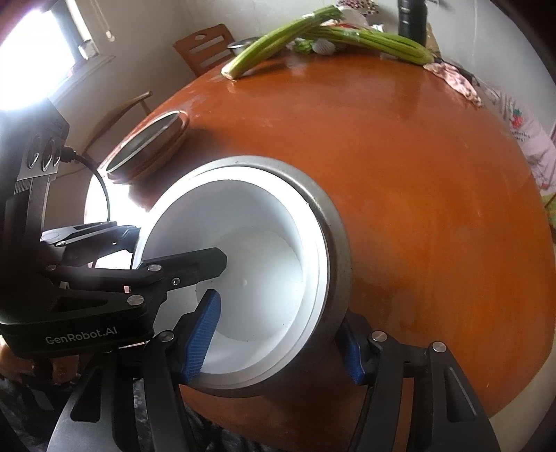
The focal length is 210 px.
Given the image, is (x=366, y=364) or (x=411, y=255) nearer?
(x=366, y=364)

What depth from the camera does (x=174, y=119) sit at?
22.2 cm

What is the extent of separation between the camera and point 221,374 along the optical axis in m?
0.081

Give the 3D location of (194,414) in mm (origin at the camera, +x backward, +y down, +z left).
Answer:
(-115, 136, 61)

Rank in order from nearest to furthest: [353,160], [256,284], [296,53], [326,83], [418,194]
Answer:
[256,284]
[418,194]
[353,160]
[326,83]
[296,53]

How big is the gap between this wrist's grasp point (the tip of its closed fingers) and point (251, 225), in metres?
0.047

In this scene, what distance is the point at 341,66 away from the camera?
1.144ft

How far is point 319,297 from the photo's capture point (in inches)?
3.03

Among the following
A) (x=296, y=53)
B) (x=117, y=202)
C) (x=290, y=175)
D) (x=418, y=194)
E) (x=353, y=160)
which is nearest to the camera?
(x=290, y=175)

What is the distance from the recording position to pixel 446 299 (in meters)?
0.123

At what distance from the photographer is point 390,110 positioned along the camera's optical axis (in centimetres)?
24.3

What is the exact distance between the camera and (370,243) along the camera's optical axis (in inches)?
6.27

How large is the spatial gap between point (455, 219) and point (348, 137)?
0.151 metres

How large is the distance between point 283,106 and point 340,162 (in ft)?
0.497

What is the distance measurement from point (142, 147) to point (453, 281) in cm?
34.0

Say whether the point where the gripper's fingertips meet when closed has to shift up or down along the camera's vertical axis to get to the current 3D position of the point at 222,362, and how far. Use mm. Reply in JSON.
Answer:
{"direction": "down", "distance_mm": 27}

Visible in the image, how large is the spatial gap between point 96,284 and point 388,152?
0.882 ft

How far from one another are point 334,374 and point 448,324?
0.317 ft

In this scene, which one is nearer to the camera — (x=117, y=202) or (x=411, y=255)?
(x=411, y=255)

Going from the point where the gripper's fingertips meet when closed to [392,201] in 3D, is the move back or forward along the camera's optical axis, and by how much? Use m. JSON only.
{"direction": "forward", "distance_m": 0.044}

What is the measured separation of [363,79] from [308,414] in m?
0.491

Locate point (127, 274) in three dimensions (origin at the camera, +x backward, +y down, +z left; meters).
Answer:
(-0.071, 0.015, 0.060)

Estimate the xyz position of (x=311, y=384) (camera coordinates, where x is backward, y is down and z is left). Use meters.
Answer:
(-0.119, 0.099, -0.025)

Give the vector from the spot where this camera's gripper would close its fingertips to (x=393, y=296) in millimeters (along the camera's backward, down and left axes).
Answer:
(-7, 6, -87)

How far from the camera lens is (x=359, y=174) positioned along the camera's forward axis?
0.635 ft

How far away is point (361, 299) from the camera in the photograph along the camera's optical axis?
0.141 m

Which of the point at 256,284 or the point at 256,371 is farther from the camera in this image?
the point at 256,284
